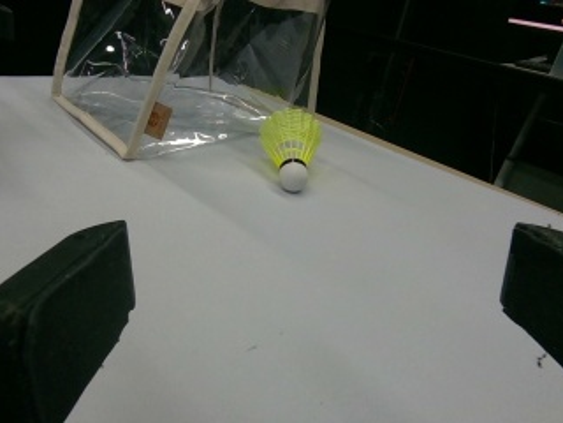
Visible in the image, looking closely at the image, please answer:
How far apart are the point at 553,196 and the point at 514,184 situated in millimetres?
141

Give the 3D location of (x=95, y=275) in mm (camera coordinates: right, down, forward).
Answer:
(-33, 11, 68)

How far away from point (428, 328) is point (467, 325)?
2.9 cm

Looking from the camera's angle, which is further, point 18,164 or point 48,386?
point 18,164

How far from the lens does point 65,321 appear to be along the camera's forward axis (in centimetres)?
6.0

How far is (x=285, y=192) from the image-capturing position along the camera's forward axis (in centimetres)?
35.1

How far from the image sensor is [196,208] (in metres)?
0.30

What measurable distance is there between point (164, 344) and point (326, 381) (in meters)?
0.08

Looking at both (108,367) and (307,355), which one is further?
(307,355)

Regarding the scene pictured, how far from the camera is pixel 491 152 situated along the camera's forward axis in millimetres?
1684

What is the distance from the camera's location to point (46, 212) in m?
0.26

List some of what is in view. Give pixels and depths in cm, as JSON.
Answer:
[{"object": "shuttlecock", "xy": [291, 147], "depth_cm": 36.1}]

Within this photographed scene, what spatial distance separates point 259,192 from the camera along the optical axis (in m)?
0.34

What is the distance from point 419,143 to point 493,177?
14.65 inches

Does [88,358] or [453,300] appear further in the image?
[453,300]

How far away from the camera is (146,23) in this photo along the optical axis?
389mm

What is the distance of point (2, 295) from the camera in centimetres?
5.5

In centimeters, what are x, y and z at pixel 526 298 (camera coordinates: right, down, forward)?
(5.3, 1.9, 8.1)
